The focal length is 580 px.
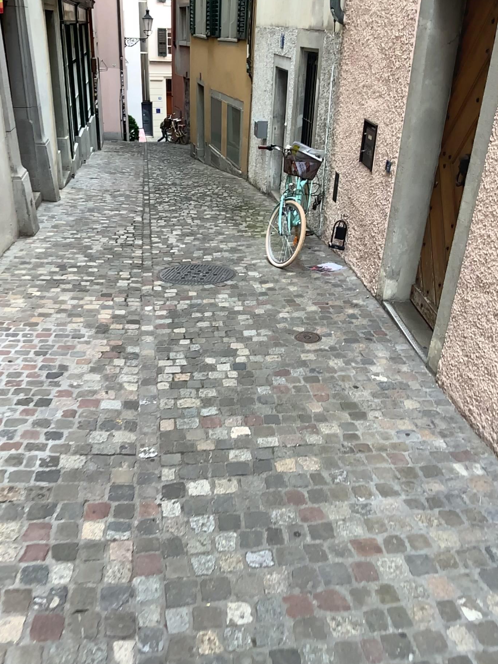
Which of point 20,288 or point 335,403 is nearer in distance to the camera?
point 335,403

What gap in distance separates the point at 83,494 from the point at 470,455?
67.7 inches

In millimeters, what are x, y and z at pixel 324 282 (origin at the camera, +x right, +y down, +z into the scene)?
(637, -413, 4911)

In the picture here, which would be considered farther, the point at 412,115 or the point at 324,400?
the point at 412,115

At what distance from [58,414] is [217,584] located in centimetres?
133

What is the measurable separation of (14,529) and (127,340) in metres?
1.80

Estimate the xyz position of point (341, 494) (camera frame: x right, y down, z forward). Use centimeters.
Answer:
(38, 67, 243)

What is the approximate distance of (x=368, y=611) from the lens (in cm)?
189

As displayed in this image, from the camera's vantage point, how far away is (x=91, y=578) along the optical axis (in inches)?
78.0

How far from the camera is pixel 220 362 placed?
358cm

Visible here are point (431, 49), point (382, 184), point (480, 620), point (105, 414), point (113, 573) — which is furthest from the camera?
point (382, 184)

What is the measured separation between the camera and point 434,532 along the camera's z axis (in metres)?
2.22

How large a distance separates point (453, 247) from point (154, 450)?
186 cm

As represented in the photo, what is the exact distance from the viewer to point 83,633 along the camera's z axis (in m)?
1.78

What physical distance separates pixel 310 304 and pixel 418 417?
1.64 m

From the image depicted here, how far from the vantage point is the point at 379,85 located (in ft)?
14.1

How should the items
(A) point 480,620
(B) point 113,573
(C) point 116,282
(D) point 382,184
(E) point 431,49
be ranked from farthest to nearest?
(C) point 116,282 > (D) point 382,184 > (E) point 431,49 > (B) point 113,573 > (A) point 480,620

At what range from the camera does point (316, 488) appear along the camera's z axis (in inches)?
96.7

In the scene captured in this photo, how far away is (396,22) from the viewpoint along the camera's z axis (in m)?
4.05

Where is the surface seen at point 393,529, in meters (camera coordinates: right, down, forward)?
(0.55, 0.75, 2.23)

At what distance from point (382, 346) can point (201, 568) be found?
2.17 meters

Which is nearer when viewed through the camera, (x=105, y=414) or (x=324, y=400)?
(x=105, y=414)

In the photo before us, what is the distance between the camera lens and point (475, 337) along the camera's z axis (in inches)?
116
